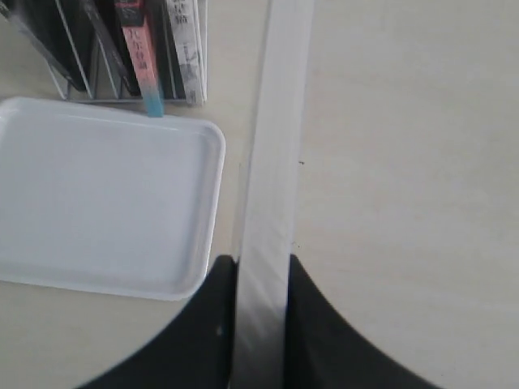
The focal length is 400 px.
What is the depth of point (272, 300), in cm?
8.6
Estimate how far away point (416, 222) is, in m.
0.43
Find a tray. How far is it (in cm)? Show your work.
Location: (109, 190)
Endpoints: (91, 291), (114, 110)
Size in pixels = √((114 - 91)² + (291 - 110)²) = 182 px
Real size ≈ 19.4 cm
Depth = focal length × real size / size in pixels = 400 × 19.4 / 182 = 42.6 cm
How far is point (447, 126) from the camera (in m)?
0.47
